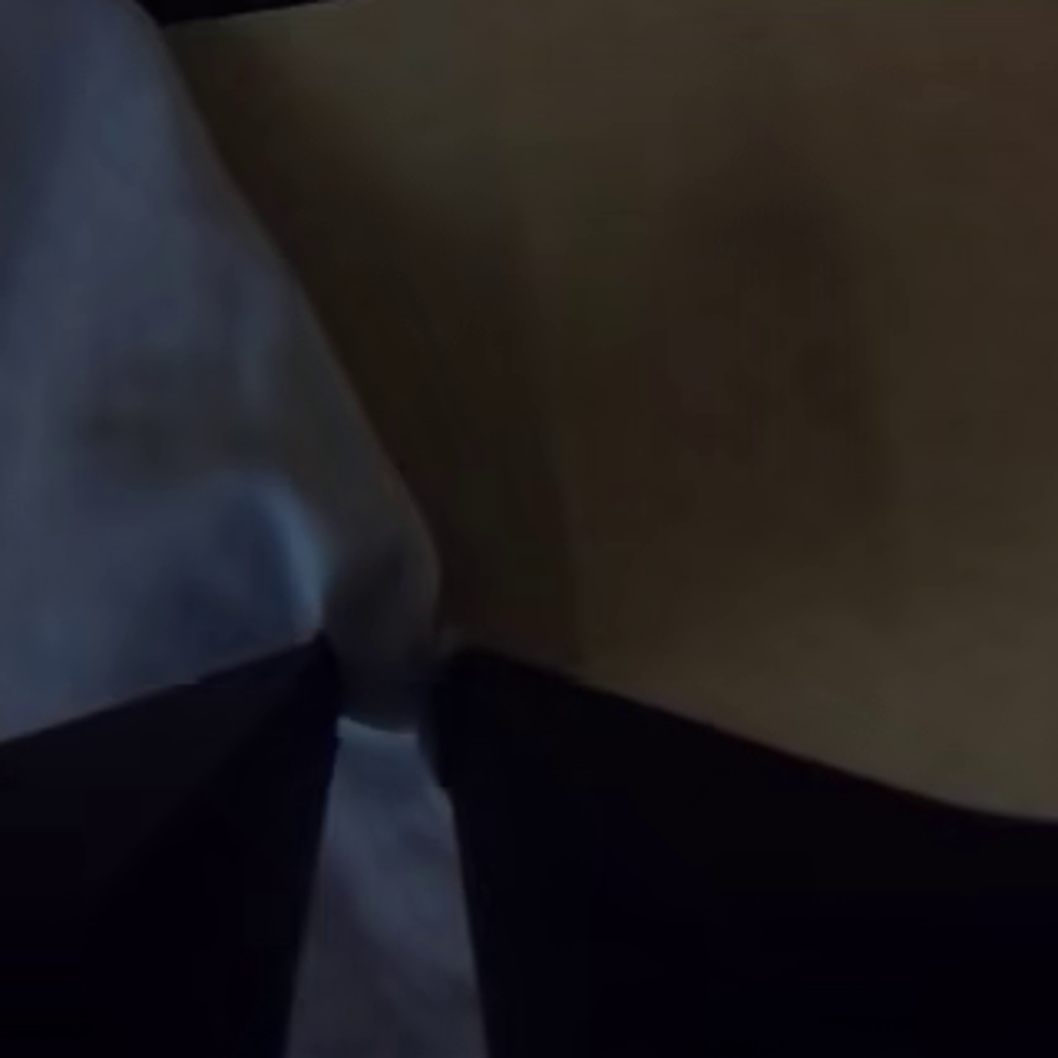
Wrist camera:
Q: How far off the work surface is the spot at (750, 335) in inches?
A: 0.0
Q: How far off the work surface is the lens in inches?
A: 4.8
